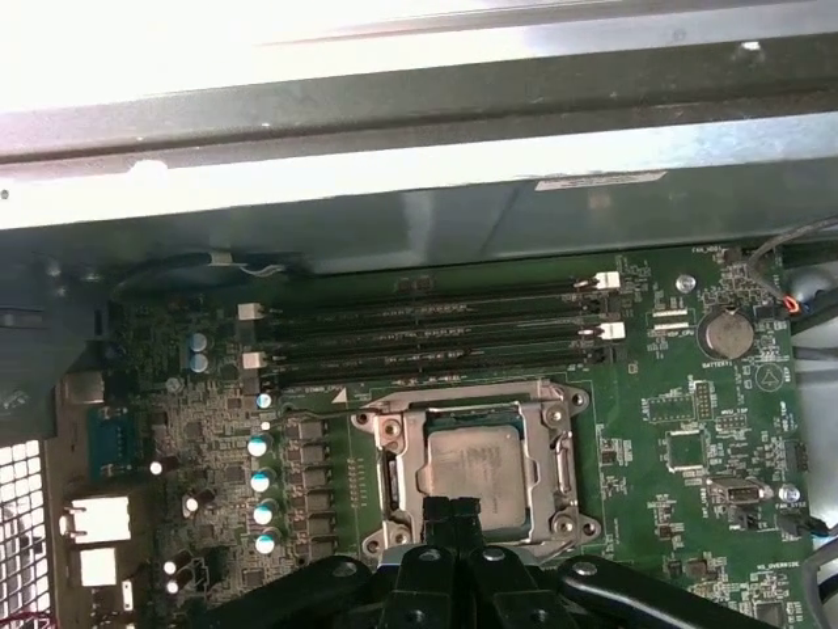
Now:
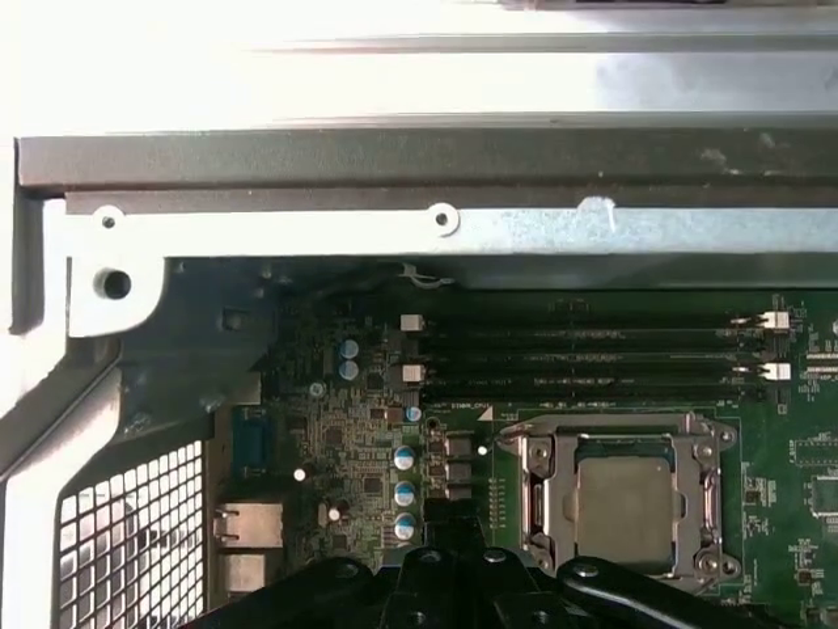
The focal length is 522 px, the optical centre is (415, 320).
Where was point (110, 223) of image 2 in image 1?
out of view
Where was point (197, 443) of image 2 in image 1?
[31, 443]
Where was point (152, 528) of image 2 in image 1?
out of view
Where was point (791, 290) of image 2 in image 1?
[633, 250]
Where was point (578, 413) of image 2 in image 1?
[429, 388]
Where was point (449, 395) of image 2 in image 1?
[303, 379]
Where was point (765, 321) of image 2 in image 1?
[597, 282]
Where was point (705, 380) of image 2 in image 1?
[552, 346]
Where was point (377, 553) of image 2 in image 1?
[245, 540]
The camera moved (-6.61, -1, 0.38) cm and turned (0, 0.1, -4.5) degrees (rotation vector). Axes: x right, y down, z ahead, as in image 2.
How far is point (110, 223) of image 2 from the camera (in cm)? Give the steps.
Match in image 1: out of view, so can't triangulate
Estimated depth ≈ 7.8 cm
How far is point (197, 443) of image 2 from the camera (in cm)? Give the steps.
Match in image 1: (31, 443)
Lens distortion: small
Without the rotation = (31, 443) rotated by (0, -0.1, 4.5) degrees = (21, 413)
Parallax in x = 21 - 197 = -176 px
Pixels from centre = 21 - 415 = -394 px
Depth = (focal length × move right - pixels from centre × move ahead) / parallax = (522 × (-6.61) - (-394) × 0.38) / (-176) = (-3450.42 - (-149.72)) / (-176) = -3300.7 / (-176) = 18.8 cm
